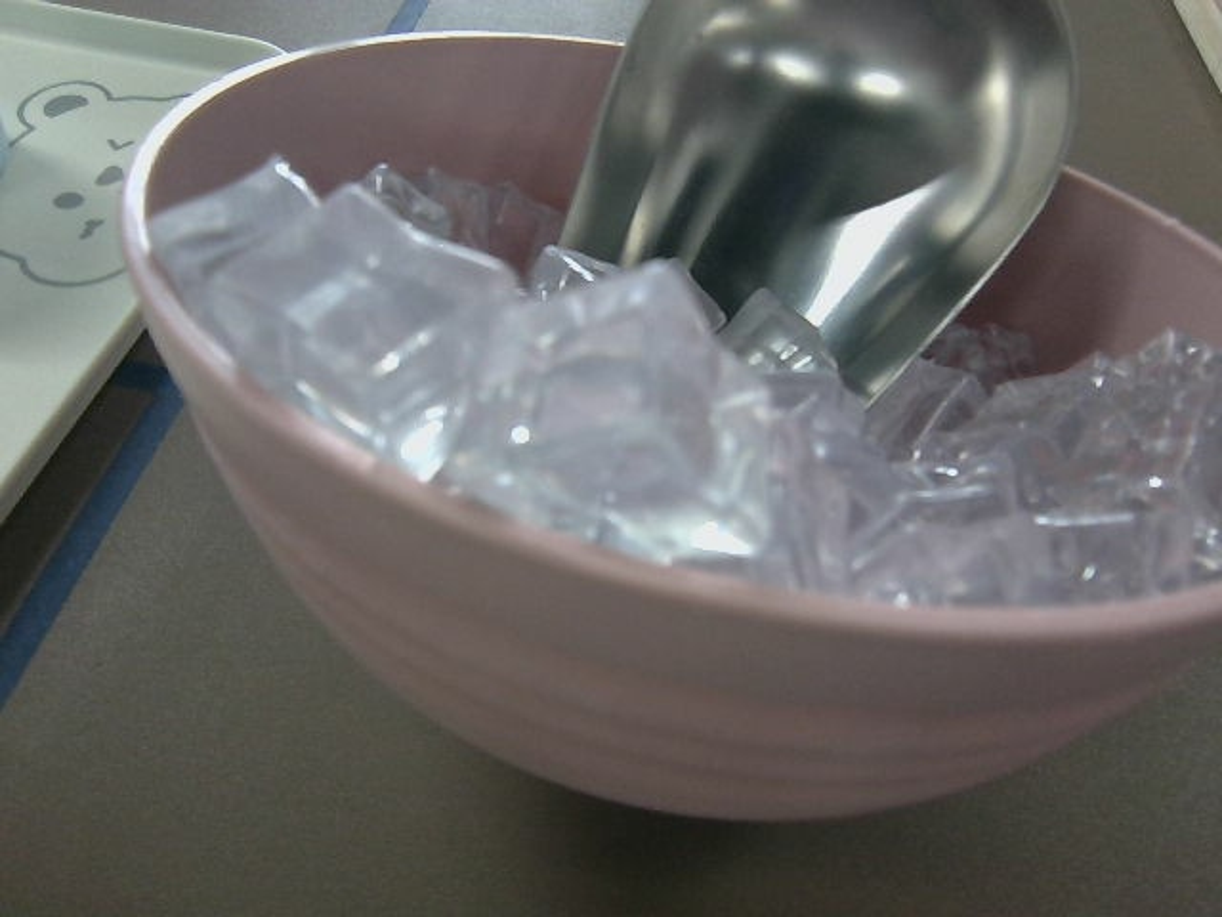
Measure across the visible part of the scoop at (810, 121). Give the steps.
Real size: about 9.4 cm
Edge pixels: (634, 33), (1025, 230)
Apparent size = sqrt((1025 - 634)^2 + (230 - 33)^2) = 438 px
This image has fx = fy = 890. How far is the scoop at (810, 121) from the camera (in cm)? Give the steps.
Distance from the camera = focal length * real size / apparent size = 890 * 9.4 / 438 = 19.1 cm
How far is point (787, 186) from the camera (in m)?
0.185
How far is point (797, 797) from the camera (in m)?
0.117
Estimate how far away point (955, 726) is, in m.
0.101
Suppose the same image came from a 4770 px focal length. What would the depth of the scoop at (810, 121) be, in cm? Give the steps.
Distance from the camera = focal length * real size / apparent size = 4770 * 9.4 / 438 = 102.4 cm
